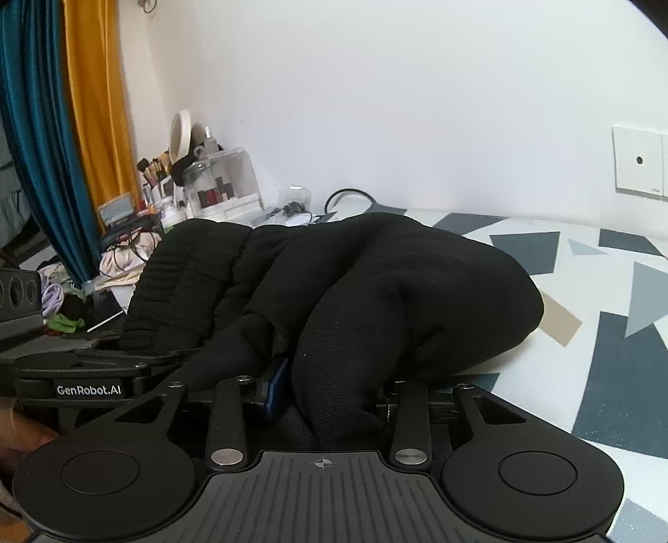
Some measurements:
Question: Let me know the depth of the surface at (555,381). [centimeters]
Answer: The depth is 15.8 centimeters.

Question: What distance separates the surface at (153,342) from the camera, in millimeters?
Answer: I'd estimate 177 millimeters.

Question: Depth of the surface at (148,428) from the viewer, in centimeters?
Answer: The depth is 6.1 centimeters.

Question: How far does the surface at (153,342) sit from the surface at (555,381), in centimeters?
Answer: Best guess: 26.6 centimeters.

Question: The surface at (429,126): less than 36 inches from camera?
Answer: yes

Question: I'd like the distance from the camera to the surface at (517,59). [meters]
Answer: About 0.293 meters from the camera.

